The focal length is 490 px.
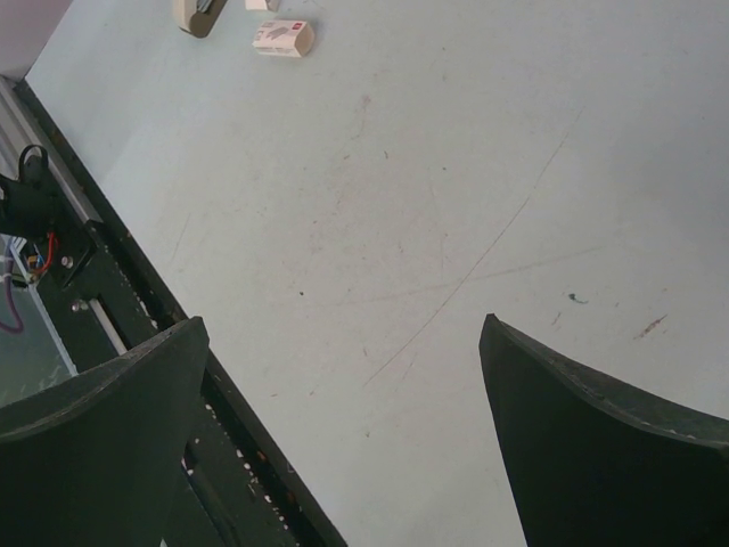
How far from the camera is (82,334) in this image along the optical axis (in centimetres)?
53.8

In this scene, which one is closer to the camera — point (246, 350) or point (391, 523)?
point (391, 523)

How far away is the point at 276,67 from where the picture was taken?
1.575 ft

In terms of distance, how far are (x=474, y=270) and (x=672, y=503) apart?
0.31 metres

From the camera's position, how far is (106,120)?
586 mm

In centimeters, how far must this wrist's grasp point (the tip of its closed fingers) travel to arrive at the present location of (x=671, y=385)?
25.5

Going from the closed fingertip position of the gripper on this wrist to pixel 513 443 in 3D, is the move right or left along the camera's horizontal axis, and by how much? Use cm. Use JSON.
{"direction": "right", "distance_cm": 4.3}

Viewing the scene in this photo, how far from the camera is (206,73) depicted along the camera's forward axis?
52.2 centimetres

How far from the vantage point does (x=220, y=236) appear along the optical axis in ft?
1.57

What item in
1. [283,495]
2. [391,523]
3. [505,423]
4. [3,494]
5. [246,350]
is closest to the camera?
[3,494]

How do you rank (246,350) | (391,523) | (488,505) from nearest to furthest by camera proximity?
(488,505)
(391,523)
(246,350)

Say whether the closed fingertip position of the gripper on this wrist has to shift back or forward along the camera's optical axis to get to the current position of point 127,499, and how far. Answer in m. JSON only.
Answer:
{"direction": "back", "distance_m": 0.056}

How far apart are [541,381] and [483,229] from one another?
27.6cm

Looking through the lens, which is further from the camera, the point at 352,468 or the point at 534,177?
the point at 352,468

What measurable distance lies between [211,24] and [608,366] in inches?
20.02

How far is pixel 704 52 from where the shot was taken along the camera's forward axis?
32.4 cm

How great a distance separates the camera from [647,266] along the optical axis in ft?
1.05

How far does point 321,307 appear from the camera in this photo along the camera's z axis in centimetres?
41.8

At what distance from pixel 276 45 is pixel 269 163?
10.9 cm

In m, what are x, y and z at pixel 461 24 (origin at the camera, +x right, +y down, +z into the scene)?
(0.079, -0.203, 0.402)

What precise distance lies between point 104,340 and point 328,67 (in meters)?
0.37

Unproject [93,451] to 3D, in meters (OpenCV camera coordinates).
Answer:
(-0.046, 0.030, 0.080)

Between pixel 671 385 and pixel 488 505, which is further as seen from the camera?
pixel 488 505

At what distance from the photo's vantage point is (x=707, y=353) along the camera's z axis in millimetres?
300

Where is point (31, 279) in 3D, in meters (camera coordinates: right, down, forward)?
(-0.407, 0.008, 0.580)

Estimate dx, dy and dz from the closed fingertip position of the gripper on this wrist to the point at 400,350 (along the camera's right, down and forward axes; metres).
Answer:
(0.034, 0.043, 0.233)

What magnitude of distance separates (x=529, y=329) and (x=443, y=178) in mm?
133
